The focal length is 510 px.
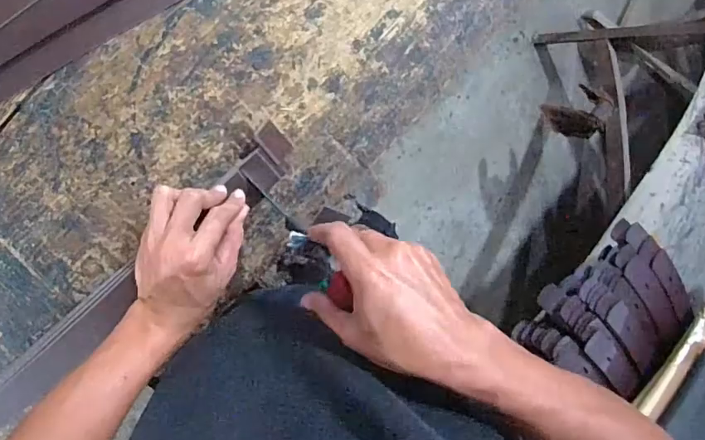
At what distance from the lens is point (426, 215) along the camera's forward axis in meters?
1.418

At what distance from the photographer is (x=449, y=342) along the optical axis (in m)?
0.308

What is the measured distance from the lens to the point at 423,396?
0.314 metres

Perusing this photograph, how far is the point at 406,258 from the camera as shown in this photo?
12.86 inches

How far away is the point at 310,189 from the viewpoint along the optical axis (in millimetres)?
486

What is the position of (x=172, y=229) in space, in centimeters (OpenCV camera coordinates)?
(-13.4, 0.9, 37.0)

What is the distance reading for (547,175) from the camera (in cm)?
149.6

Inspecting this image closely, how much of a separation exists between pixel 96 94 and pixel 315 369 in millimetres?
298

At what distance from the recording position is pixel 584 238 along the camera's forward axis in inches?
62.17

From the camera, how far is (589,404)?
1.000 ft

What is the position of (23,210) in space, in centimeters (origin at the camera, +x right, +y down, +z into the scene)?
(-30.4, 0.1, 40.7)

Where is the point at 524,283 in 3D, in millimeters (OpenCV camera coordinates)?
(551, 214, 1563)

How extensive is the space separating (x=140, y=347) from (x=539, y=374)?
0.955ft

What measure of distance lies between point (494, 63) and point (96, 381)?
1316mm

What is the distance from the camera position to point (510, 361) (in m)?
0.313

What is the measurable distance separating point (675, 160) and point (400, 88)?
1.756 ft
